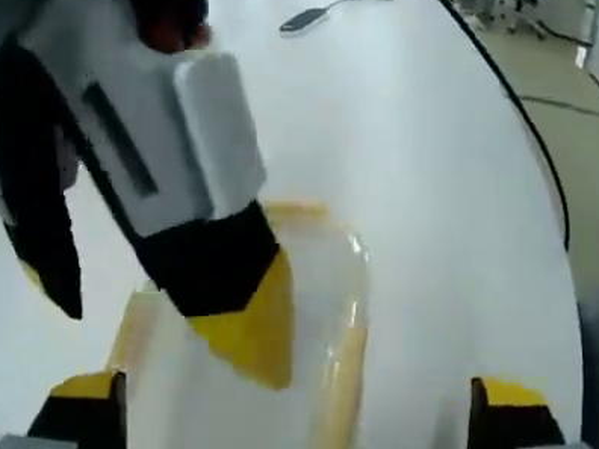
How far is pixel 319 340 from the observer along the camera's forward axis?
0.192 m

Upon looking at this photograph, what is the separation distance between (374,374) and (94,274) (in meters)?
0.260

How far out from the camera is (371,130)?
0.295m

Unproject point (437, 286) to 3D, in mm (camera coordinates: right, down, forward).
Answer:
(93, 41, 197)

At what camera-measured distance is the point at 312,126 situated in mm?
315

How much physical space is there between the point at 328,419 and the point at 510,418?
122 mm

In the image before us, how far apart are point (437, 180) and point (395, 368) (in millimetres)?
155

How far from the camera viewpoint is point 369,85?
344mm

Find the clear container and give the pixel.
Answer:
(260, 416)

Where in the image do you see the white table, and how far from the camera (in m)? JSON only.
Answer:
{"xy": [427, 129], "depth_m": 0.285}

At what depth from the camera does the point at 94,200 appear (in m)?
0.324

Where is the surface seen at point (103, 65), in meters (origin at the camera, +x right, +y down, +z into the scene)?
(-0.034, -0.028, 0.043)

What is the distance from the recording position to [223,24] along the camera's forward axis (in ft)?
1.963

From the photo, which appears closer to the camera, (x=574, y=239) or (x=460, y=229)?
(x=460, y=229)

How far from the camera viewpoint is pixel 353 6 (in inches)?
21.11

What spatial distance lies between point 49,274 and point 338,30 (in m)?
0.520

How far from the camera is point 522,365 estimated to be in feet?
0.501

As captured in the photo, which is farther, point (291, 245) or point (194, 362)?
point (291, 245)

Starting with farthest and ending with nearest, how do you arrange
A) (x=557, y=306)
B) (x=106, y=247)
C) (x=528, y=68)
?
(x=528, y=68) → (x=106, y=247) → (x=557, y=306)
